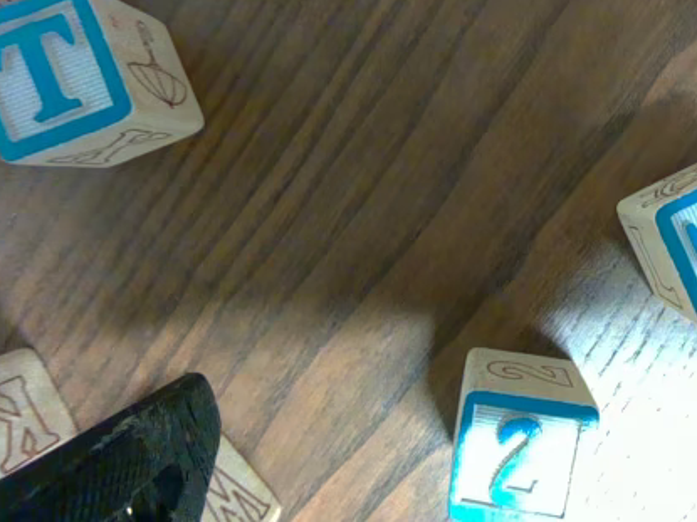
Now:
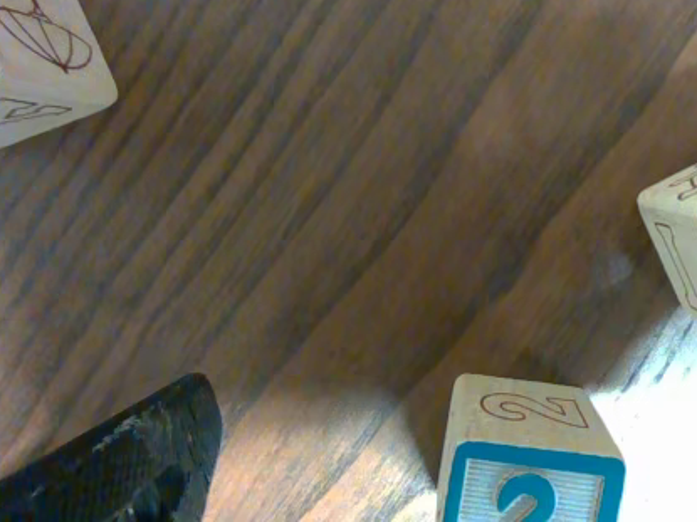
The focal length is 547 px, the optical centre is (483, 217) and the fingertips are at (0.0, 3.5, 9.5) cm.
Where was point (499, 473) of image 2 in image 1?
[500, 417]
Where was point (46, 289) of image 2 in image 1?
[146, 276]
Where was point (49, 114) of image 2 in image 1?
[156, 139]
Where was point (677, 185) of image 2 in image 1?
[645, 195]
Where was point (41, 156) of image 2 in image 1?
[145, 170]
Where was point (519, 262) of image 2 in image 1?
[520, 256]
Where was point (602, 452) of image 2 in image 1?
[580, 402]
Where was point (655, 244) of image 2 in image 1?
[631, 242]
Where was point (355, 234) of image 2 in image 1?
[387, 232]
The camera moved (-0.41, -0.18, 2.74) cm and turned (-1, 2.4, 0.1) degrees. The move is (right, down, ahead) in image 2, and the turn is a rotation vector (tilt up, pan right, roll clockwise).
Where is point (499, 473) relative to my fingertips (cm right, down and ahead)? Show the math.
Match in image 1: (500, 417)
Lens distortion: small
Corrected for the turn = (500, 417) rotated by (1, -2.4, -0.1) degrees = (477, 406)
Disparity in y = 406 − 473 = -67 px
Pixels from centre = 406 − 217 = 189 px
Depth = (focal length × move down − pixels from centre × move ahead) ÷ disparity = (547 × (-0.18) − 189 × 2.74) ÷ (-67) = (-98.46 − 517.86) ÷ (-67) = -616.32 ÷ (-67) = 9.2 cm
Right of the camera = (x − centre x) × depth ÷ focal length = (499 − 483) × 9.2 ÷ 547 = 0.3 cm
Down from the camera = (y − centre y) × depth ÷ focal length = (473 − 217) × 9.2 ÷ 547 = 4.3 cm
From the fingertips = (right, down, depth) − fingertips = (0.3, 4.3, 9.2) − (0.0, 3.5, 9.5) = (0.3, 0.8, -0.3) cm
Between the fingers? yes
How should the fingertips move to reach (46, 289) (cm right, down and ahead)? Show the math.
Match in image 1: (146, 276)
Lens distortion: small
Corrected for the turn = (146, 276) rotated by (1, -2.4, -0.1) degrees = (114, 268)
Disparity in x = 114 − 46 = 68 px
Pixels from centre = 114 − 483 = -369 px
Depth = (focal length × move right − pixels from centre × move ahead) ÷ disparity = (547 × (-0.41) − (-369) × 2.74) ÷ 68 = (-224.27 − (-1011.06)) ÷ 68 = 786.79 ÷ 68 = 11.6 cm
Right of the camera ≈ -9.4 cm
Down from the camera ≈ 1.6 cm
From the fingertips = (right, down, depth) − fingertips = (-9.4, 1.6, 11.6) − (0.0, 3.5, 9.5) = (-9.4, -1.9, 2.1) cm
Between the fingers? no
